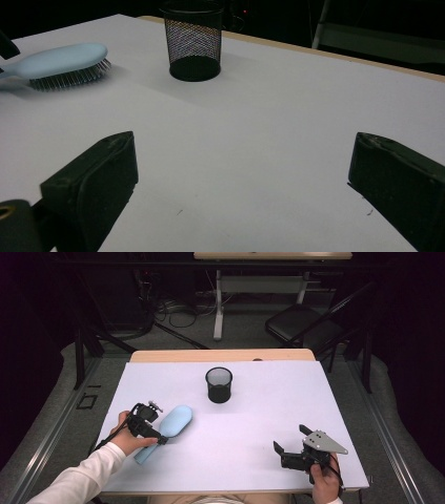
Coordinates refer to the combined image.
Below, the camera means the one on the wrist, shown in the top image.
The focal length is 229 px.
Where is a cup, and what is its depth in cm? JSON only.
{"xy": [193, 41], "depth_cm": 30.6}
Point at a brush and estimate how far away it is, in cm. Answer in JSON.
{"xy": [63, 63], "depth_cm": 30.1}
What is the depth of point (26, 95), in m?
0.307
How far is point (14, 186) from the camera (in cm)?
19.6
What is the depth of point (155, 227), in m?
0.171
